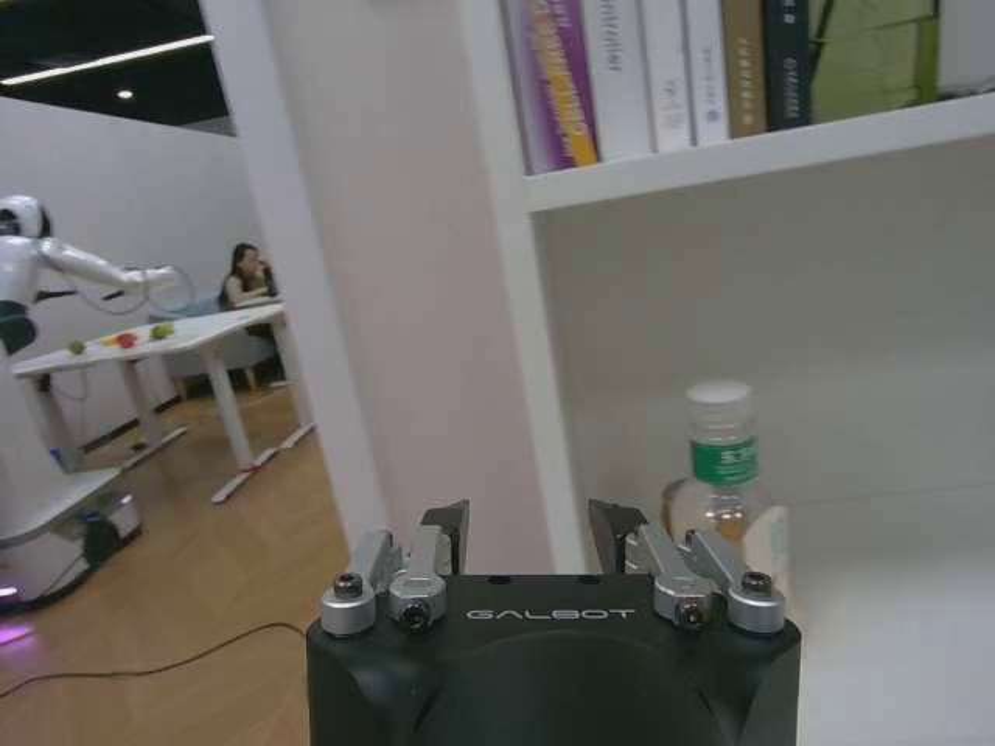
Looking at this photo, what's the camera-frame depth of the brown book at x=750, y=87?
roughly 0.336 m
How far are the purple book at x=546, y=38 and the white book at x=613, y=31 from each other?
roughly 0.037 m
